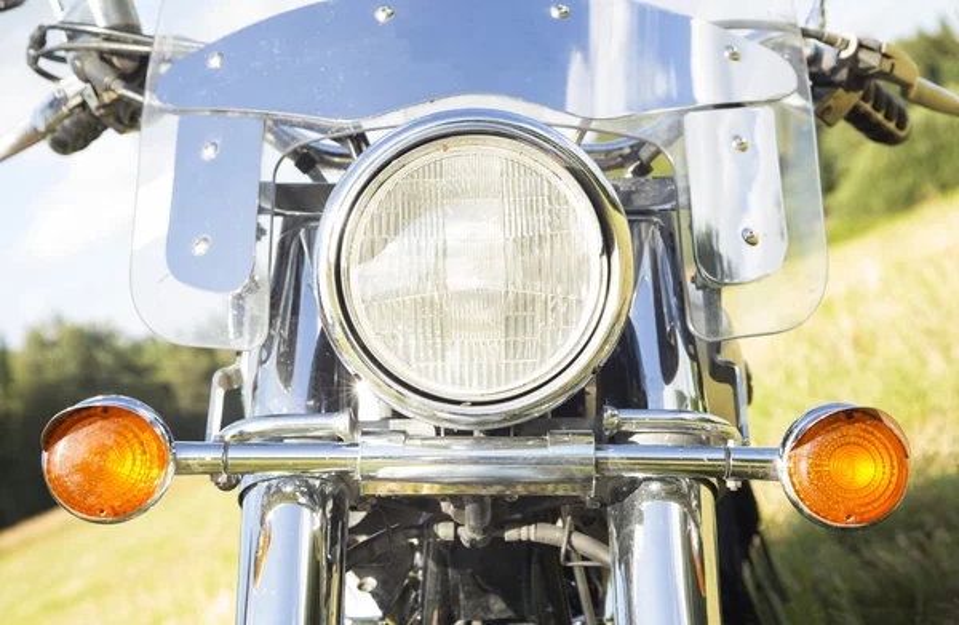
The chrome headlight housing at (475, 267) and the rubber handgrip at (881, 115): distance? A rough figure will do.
65 centimeters
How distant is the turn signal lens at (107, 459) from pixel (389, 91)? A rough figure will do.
They're about 32 centimeters apart.
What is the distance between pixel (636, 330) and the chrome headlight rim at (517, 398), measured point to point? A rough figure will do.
Straight line: 16 centimeters.
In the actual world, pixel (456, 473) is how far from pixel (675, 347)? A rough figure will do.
Roughly 22 centimeters in a straight line.
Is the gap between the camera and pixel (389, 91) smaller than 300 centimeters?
Yep
